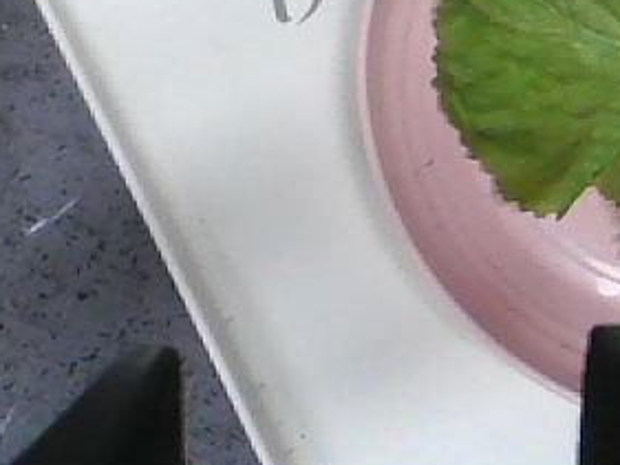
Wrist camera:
Is the spot at pixel (283,292) more than 100 mm from where the picture was taken? Return JSON. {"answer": true}
What's the camera's distance to the spot at pixel (543,252), in millimetres? Return JSON. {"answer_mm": 317}
Is the spot at pixel (34,34) less than 200 mm from the camera? Return JSON. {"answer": false}
What's the distance to the spot at pixel (188,430) from the camera position, in millimetres? Return JSON. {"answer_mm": 316}
Looking at this photo, what's the depth of the spot at pixel (285,382), in millimetres? Return JSON. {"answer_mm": 316}
